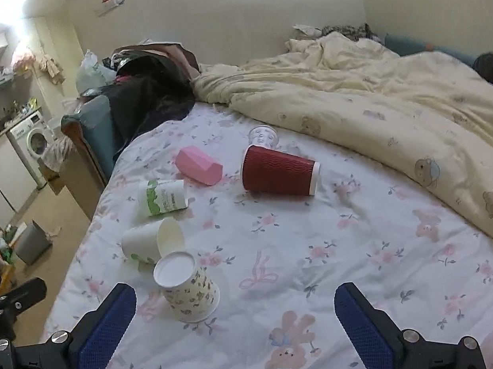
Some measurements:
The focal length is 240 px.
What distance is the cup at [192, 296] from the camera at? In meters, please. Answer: Approximately 0.267 meters.
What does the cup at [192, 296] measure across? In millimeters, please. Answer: 57 millimeters wide.
